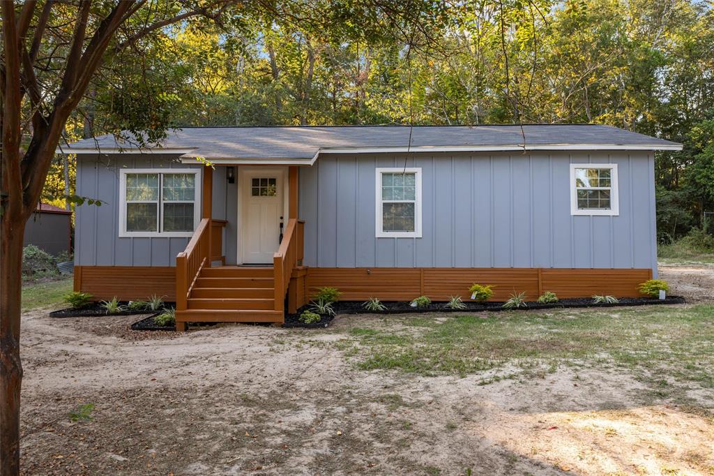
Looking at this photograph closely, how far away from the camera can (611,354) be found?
5008 mm

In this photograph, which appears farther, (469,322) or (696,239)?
(696,239)

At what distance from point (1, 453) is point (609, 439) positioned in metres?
3.32

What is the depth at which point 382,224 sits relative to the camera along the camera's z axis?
8984mm

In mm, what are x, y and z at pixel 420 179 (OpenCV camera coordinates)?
(1207, -1101, 8922)

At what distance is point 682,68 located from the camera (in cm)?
2248

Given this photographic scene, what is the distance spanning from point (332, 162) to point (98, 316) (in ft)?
16.2

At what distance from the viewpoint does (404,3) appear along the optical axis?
394cm

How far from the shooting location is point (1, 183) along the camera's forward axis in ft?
7.00

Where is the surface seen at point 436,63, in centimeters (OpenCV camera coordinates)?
(327, -714, 1934)

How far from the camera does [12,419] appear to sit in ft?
7.13

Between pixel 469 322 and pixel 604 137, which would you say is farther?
pixel 604 137

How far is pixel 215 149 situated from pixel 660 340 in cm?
739

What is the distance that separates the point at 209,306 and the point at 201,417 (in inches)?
149

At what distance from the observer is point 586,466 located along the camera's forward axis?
262 centimetres

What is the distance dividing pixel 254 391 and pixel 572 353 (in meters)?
3.38

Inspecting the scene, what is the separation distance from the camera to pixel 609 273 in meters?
8.71

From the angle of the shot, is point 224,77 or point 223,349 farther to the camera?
point 224,77

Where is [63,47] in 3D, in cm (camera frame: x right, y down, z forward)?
(-288, -187, 464)

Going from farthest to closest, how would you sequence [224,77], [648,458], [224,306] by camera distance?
[224,77] → [224,306] → [648,458]

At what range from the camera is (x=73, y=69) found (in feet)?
8.17

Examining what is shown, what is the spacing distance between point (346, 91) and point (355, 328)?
1627 cm

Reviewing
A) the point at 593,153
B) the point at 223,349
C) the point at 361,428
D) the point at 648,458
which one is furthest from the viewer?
the point at 593,153
